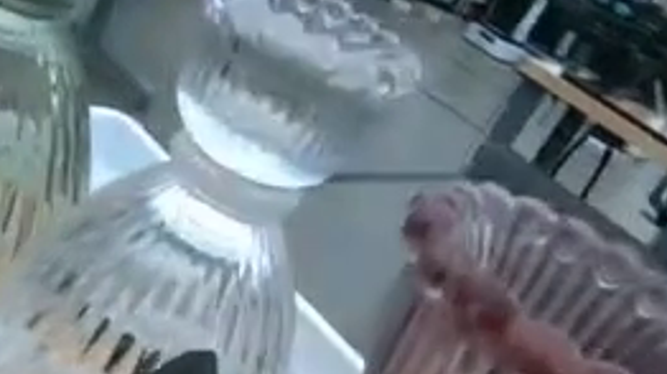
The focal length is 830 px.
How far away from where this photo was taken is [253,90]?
0.131 meters

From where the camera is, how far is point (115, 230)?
0.147m

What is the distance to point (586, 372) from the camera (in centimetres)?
7.4

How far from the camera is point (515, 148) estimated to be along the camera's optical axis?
2708 millimetres

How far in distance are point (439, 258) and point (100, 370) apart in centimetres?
8.1

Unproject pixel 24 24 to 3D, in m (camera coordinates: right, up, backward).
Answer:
(-0.064, 0.033, -0.172)

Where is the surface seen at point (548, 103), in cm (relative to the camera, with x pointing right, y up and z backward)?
(66.6, 25.7, -259.4)

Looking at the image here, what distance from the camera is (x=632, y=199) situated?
113.94 inches

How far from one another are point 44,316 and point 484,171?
97.53 inches

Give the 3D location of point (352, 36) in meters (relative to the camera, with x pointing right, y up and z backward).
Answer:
(0.003, 0.024, -0.138)

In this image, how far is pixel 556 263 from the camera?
3.65 inches

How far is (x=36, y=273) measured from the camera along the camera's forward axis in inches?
5.91

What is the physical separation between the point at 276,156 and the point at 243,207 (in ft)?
0.040

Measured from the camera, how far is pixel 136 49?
3.253m

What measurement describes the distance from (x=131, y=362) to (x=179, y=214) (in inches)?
1.05

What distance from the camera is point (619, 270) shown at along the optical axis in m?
0.093

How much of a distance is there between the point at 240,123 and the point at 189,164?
0.014 m
